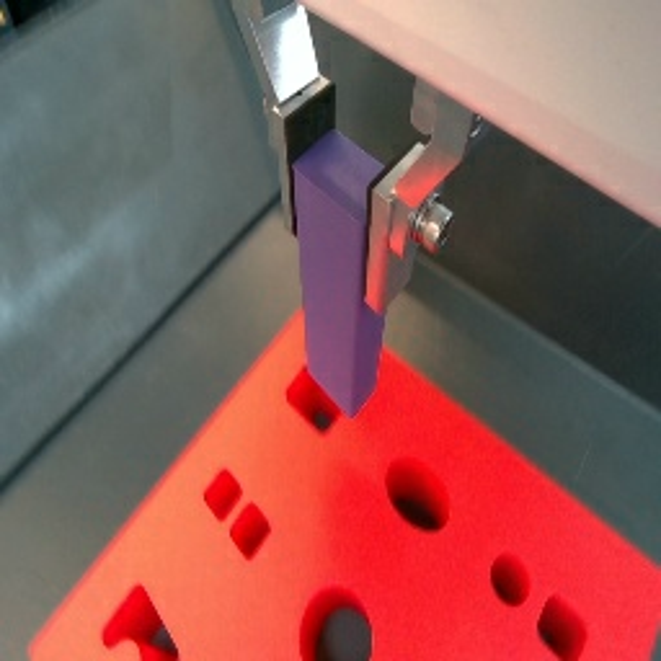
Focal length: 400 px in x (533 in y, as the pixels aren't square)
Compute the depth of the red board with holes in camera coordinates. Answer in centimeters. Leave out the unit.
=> 22.3
